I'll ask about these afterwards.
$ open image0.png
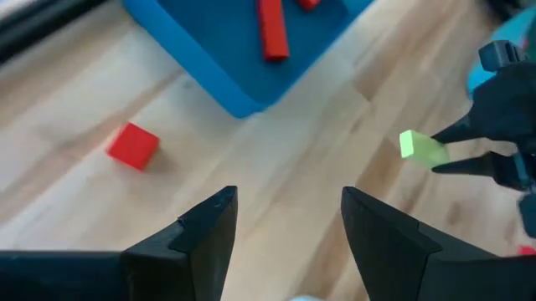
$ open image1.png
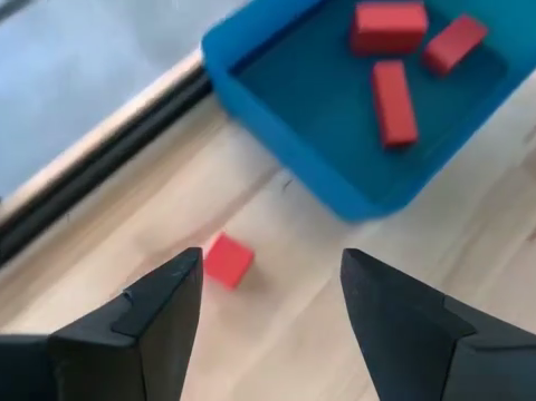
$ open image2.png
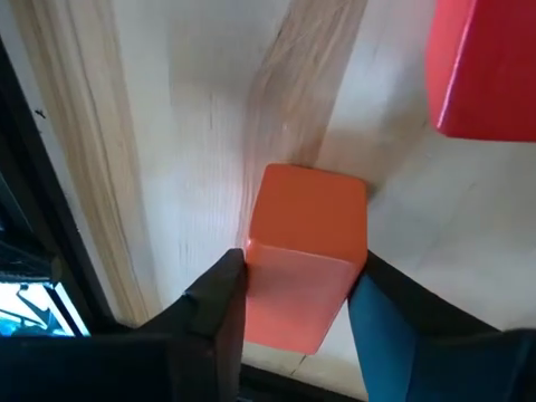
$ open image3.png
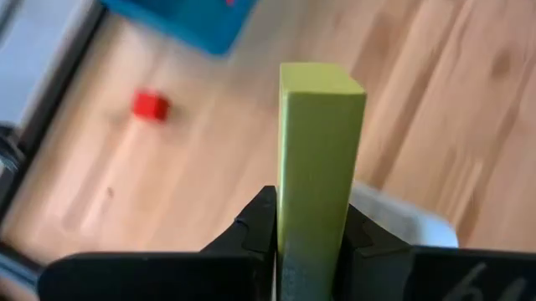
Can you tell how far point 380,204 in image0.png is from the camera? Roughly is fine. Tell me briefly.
That's 9 centimeters.
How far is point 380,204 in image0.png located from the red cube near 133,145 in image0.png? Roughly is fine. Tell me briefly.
19 centimeters or so.
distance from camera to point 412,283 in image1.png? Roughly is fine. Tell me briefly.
The depth is 8 centimeters.
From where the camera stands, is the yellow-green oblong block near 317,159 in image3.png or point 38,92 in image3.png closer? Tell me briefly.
Should be the yellow-green oblong block near 317,159 in image3.png.
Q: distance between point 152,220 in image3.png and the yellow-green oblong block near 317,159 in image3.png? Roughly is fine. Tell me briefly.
Roughly 32 centimeters.
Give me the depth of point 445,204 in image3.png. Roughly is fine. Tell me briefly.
The camera is 30 centimeters from point 445,204 in image3.png.
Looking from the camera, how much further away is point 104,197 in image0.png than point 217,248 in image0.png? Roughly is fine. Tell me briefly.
Roughly 15 centimeters farther from the camera.
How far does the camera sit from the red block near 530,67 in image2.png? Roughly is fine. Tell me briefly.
The red block near 530,67 in image2.png sits about 5 centimeters away.
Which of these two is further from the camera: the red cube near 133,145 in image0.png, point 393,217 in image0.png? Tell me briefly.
The more distant is the red cube near 133,145 in image0.png.
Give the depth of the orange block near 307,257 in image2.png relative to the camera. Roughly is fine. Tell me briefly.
Around 9 centimeters.
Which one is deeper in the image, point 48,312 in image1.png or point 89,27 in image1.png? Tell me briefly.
point 89,27 in image1.png
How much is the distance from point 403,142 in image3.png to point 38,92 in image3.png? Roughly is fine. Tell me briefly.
45 centimeters
